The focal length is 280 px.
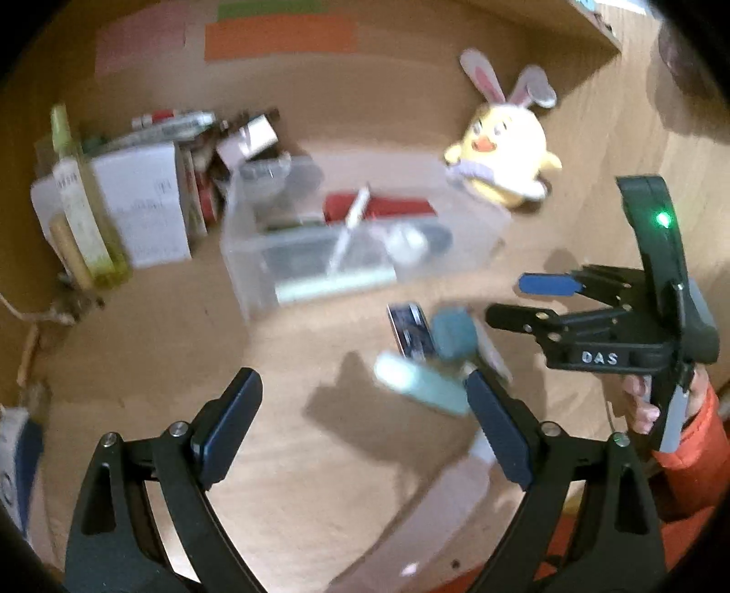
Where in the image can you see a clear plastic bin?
[256,283]

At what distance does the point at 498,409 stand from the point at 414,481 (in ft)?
0.340

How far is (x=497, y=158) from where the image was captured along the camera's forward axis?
34.5 cm

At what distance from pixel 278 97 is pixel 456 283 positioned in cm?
34.3

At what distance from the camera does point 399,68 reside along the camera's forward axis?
1.062 ft

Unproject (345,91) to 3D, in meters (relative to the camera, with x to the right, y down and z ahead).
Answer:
(-0.029, -0.301, 0.334)

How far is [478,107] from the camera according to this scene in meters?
0.401

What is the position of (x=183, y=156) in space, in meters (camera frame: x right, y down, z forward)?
(-0.194, -0.149, 0.226)

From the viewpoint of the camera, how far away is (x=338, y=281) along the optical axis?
0.236m

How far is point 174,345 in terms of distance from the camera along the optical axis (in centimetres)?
19.4

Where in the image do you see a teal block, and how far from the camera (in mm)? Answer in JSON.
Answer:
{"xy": [454, 338], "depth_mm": 188}

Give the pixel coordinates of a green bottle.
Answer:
[78, 201]

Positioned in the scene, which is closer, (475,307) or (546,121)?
(475,307)

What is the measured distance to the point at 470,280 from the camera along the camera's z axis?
0.932 ft

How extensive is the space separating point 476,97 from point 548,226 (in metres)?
0.267

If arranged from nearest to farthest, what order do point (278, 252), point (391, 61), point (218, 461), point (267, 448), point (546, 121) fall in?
point (218, 461) < point (267, 448) < point (278, 252) < point (391, 61) < point (546, 121)

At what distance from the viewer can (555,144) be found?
34.3cm

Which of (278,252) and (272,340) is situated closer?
(278,252)

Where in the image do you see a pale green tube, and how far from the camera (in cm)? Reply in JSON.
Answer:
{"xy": [420, 383], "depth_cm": 18.3}

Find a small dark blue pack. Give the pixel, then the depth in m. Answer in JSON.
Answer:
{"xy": [409, 331], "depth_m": 0.221}

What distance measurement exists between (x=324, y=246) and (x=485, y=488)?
7.76 inches

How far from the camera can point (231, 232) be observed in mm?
177
